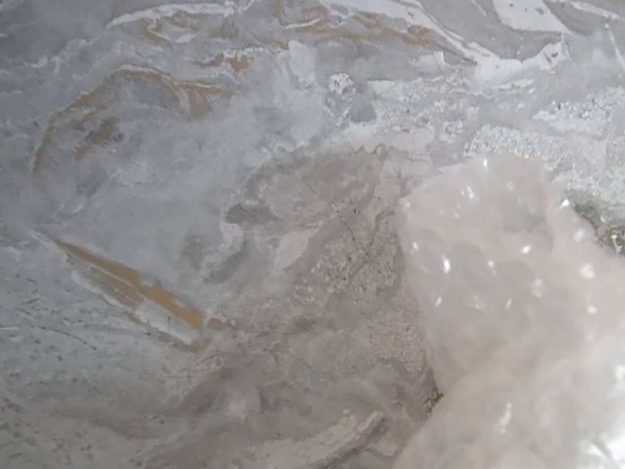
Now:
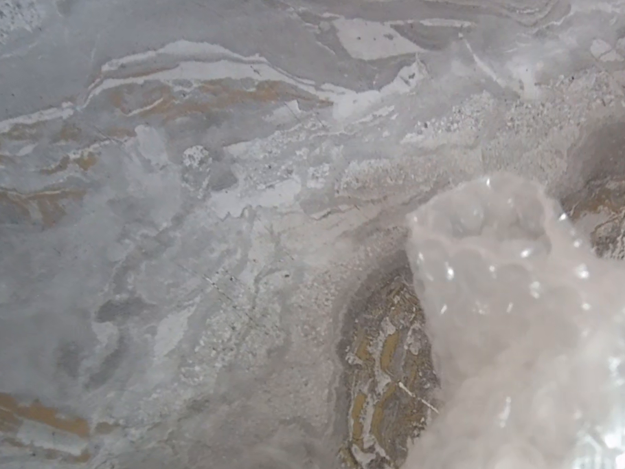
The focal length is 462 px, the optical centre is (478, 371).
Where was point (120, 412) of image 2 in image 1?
[233, 313]
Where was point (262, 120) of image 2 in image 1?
[407, 64]
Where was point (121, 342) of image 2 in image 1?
[244, 246]
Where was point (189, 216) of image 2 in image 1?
[325, 140]
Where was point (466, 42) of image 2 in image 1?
[610, 34]
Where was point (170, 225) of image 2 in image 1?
[307, 145]
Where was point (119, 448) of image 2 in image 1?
[227, 347]
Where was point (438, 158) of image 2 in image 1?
[565, 142]
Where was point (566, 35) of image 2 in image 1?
out of view
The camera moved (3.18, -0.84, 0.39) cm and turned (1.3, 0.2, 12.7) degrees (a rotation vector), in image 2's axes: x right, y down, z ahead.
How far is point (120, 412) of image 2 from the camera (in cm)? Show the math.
In image 1: (233, 313)
Lens distortion: small
Corrected for the turn = (233, 313) rotated by (-1.3, -0.2, -12.7) degrees = (226, 379)
Parallax in x = 226 - 120 = 106 px
Pixels from centre = 226 - 478 = -252 px
Depth = (focal length · move right - pixels from centre · move ahead) / parallax = (462 · 3.18 - (-252) · 0.39) / 106 = (1469.16 - (-98.28)) / 106 = 1567.44 / 106 = 14.8 cm
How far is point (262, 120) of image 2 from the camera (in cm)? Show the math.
In image 1: (407, 64)
Lens distortion: small, but non-square pixels can throw off triangulation
Depth ≈ 17.7 cm
